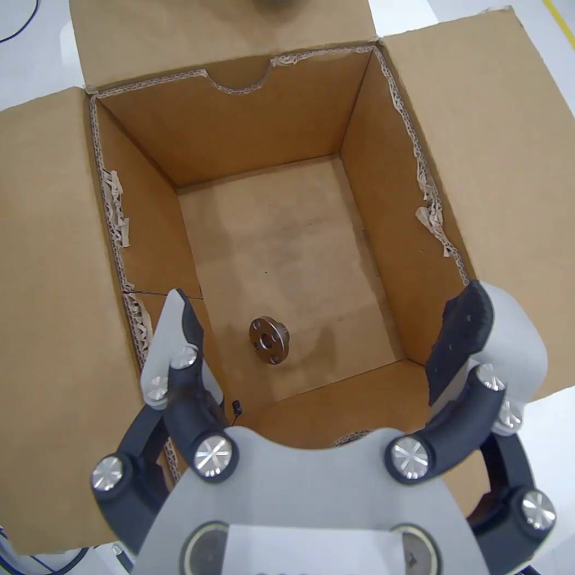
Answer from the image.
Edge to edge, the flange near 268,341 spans 4 cm.
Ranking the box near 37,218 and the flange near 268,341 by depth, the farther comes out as the flange.
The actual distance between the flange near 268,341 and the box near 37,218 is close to 22 cm.
